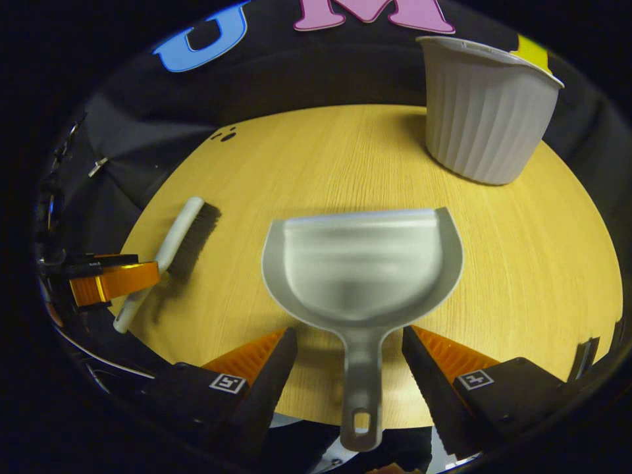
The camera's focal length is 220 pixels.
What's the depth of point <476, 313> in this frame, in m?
0.142
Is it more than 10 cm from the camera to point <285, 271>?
yes
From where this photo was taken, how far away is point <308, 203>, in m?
0.261
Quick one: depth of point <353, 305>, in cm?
17.4
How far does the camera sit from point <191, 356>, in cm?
18.3
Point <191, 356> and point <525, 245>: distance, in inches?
17.1
